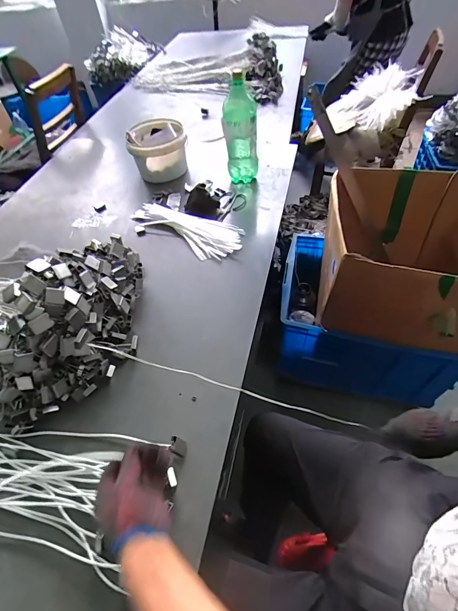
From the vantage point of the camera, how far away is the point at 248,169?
1.092 metres

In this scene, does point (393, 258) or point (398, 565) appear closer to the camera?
point (398, 565)

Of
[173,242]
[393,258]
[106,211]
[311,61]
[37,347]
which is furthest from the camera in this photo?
[311,61]

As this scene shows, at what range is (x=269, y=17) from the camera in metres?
1.551

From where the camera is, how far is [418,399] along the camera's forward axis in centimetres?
122.0

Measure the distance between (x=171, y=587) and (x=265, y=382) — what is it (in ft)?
3.414

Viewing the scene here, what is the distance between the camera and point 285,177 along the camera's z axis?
1.091 meters

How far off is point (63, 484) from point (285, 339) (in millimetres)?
820

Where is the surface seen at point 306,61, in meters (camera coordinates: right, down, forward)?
(0.400, -1.253, 1.730)

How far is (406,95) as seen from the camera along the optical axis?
1173 mm

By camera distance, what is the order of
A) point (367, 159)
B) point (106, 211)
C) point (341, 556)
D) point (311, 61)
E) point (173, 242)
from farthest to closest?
point (311, 61), point (367, 159), point (106, 211), point (173, 242), point (341, 556)

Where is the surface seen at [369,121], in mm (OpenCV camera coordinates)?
(542, -709, 1302)

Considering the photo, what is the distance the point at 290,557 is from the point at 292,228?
117.1cm

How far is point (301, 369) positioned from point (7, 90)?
2532mm

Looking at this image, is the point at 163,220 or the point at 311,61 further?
the point at 311,61

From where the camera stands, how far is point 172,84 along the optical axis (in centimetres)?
154.5

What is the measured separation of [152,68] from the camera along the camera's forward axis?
1764 mm

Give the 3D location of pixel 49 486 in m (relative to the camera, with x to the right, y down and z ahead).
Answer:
(-0.303, 0.306, 0.569)

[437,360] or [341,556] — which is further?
[437,360]

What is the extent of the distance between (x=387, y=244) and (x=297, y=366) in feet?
1.840

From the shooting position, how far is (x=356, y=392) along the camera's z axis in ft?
4.257

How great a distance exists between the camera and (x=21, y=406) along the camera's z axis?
644mm

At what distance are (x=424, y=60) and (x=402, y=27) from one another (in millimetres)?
161
